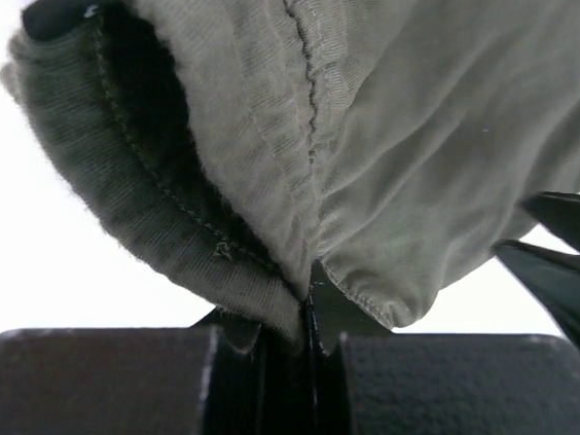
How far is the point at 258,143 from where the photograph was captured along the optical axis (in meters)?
0.091

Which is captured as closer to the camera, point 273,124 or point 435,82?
point 273,124

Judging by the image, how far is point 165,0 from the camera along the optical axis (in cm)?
6.1

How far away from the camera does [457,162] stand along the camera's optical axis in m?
0.199

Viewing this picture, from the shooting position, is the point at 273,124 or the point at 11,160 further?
the point at 11,160

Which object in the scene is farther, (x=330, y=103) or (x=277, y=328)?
(x=330, y=103)

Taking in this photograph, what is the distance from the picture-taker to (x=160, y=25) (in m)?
0.061

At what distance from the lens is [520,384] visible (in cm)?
3.1

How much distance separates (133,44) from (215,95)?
0.66 inches

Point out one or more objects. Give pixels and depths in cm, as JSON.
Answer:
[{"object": "olive cloth", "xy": [426, 113], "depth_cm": 17.8}]

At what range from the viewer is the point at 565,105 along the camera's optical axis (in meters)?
0.204

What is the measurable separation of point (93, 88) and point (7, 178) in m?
0.093

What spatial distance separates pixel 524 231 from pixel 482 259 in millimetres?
30

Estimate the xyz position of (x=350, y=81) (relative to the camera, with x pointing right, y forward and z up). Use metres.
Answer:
(0.022, 0.144, 0.050)

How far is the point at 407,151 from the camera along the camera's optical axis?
0.183 meters

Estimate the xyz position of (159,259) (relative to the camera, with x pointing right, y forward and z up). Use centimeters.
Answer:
(-2.5, 7.8, -0.8)

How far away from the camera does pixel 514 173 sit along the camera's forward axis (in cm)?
21.1

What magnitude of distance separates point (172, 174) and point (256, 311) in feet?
0.108
